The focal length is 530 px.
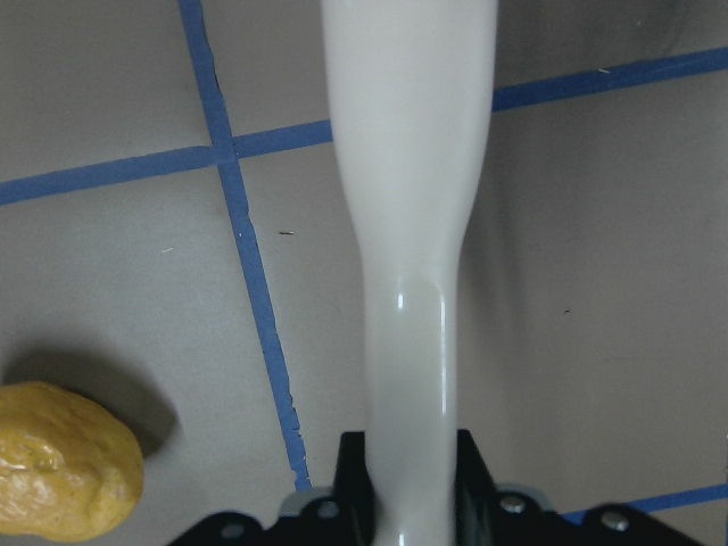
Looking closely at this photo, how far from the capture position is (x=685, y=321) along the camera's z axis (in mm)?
275

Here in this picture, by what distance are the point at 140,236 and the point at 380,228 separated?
17.0 cm

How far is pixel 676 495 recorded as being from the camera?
304mm

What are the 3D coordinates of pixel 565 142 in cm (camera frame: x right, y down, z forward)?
(9.2, -6.0, 24.7)

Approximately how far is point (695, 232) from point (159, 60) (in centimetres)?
26.7

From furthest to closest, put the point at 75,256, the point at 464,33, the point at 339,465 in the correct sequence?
1. the point at 75,256
2. the point at 339,465
3. the point at 464,33

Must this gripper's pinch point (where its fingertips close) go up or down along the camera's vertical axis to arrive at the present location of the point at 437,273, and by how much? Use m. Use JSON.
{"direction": "up", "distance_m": 0.059}

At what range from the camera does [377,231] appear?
12.2cm

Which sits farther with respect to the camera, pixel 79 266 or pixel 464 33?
pixel 79 266

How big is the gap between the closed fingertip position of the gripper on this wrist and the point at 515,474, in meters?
0.163

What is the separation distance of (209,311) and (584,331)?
192 mm

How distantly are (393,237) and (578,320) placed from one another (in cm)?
18.5

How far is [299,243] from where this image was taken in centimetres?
25.5

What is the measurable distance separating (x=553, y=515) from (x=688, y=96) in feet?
0.712

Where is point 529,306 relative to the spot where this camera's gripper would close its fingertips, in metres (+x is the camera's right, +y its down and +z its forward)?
(0.070, -0.041, 0.109)

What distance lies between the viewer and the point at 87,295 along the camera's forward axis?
25.7cm

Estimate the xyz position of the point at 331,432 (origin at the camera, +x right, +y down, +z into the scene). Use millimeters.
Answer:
(-21, 88, 283)

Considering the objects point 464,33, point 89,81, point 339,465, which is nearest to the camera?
point 464,33

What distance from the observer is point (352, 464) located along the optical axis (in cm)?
13.5

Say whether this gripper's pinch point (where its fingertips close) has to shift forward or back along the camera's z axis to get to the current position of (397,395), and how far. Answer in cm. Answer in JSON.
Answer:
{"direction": "back", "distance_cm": 3.6}

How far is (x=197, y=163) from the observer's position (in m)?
0.242

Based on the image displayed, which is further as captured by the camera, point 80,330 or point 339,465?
point 80,330

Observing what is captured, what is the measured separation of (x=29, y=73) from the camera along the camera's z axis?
22.8 centimetres

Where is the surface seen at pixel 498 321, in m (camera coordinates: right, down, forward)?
(0.066, 0.027, 0.270)

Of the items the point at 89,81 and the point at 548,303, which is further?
the point at 548,303

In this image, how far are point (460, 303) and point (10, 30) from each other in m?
0.237

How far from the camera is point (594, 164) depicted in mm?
250
